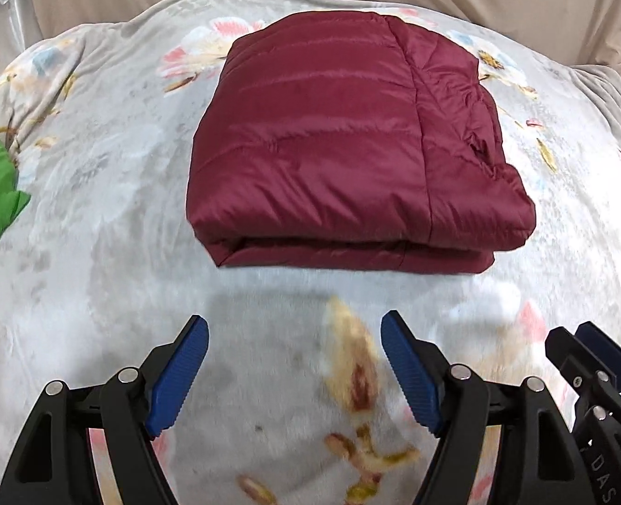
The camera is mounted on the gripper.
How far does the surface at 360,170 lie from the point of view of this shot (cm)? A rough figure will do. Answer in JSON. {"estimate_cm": 15}
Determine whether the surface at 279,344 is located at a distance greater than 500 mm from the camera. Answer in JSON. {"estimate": false}
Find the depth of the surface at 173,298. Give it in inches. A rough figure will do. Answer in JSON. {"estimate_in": 8}
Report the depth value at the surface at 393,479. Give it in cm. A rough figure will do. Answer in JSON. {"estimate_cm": 14}
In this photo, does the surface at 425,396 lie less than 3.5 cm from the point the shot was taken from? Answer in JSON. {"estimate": false}
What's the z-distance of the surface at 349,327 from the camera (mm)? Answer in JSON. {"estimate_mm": 197}
